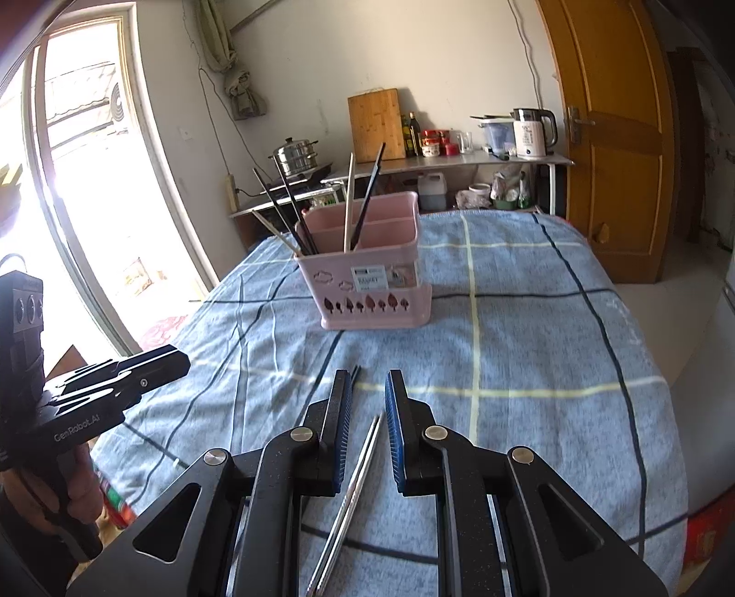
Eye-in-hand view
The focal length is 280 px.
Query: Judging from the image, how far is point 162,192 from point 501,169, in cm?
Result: 179
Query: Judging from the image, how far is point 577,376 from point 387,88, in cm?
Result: 171
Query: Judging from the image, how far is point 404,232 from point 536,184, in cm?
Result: 147
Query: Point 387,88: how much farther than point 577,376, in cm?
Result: 106
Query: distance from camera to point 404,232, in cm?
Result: 32
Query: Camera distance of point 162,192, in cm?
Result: 113
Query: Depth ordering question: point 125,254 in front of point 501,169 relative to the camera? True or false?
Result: False.
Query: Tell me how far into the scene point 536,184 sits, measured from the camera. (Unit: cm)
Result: 128
